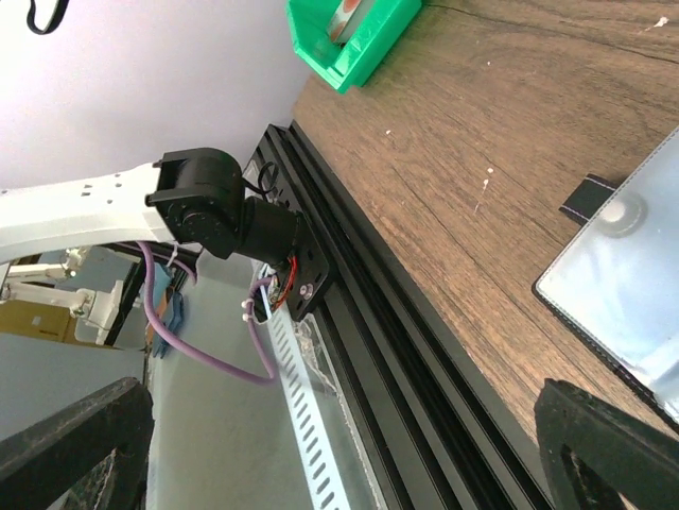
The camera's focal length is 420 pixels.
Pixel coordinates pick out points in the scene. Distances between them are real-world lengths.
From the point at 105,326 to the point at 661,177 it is 140.0cm.
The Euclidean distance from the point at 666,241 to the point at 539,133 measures 10.8cm.
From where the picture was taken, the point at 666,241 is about 16.6cm away.
